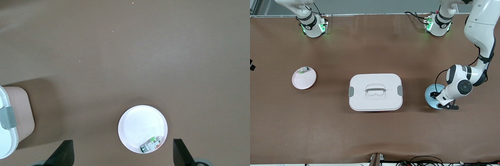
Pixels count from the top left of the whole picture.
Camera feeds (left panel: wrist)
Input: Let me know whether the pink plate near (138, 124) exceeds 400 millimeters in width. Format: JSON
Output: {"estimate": false}
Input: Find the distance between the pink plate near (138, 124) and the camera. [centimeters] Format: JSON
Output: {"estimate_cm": 63.7}
